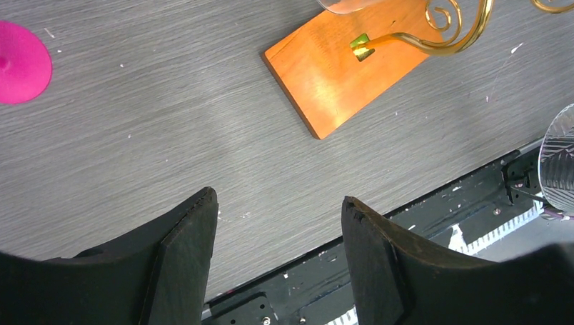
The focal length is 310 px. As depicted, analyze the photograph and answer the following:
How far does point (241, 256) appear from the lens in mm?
383

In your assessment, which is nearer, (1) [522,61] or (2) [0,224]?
(2) [0,224]

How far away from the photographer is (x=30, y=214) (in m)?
0.31

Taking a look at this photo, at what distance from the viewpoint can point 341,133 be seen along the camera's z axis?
397 mm

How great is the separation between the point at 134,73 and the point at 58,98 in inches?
3.03

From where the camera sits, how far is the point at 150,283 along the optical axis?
0.07 meters

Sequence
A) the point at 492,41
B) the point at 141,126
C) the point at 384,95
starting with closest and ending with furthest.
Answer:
the point at 141,126
the point at 384,95
the point at 492,41

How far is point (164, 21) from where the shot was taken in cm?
32.1

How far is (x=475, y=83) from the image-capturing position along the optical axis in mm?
447

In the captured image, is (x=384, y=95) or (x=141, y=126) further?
(x=384, y=95)

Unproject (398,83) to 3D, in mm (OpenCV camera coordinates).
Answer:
(149, -105, 411)

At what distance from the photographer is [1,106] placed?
292mm

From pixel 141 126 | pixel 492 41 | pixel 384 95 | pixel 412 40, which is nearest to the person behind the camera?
pixel 412 40

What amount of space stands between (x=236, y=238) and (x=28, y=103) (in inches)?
10.07

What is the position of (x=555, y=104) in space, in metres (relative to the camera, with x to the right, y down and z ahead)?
(0.438, -0.094, 0.499)

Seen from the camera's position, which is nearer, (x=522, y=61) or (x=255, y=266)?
(x=255, y=266)

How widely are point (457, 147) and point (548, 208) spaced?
23.8 centimetres

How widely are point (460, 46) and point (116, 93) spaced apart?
1.068 feet

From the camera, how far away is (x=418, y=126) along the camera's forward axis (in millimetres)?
429

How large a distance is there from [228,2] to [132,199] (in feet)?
0.79

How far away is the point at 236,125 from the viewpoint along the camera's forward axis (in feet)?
1.18

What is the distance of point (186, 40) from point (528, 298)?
1.167ft

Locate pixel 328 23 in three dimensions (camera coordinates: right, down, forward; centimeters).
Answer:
(4.8, -15.8, 35.1)
